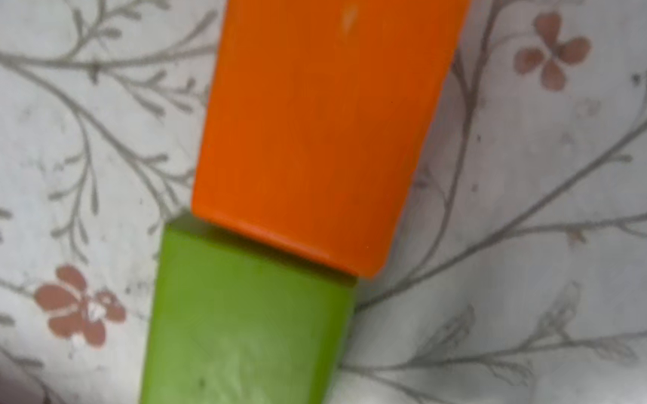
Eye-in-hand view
need distance pixel (459, 363) to pixel (202, 156)
A: 4 cm B: 7 cm
Answer: B: 7 cm
need distance pixel (530, 245) to pixel (132, 212)
A: 8 cm B: 16 cm
Answer: A: 8 cm
need distance pixel (358, 364) to pixel (404, 65)
A: 3 cm B: 13 cm C: 7 cm D: 2 cm
Answer: C: 7 cm
which one is more distant pixel (358, 364) or pixel (404, 65)
A: pixel (358, 364) B: pixel (404, 65)
Answer: A: pixel (358, 364)
i need the depth for pixel (530, 245)
A: 10 cm B: 2 cm C: 5 cm
Answer: A: 10 cm
Of pixel (334, 62) and pixel (459, 363), which has the smaller depth?
A: pixel (459, 363) B: pixel (334, 62)
Answer: B: pixel (334, 62)
From the viewpoint of this shot, is pixel (202, 156) under 3.7 cm away?
A: No B: Yes
Answer: A: No
Guess how far pixel (132, 212) is from the lens.
A: 18 cm B: 11 cm
Answer: B: 11 cm
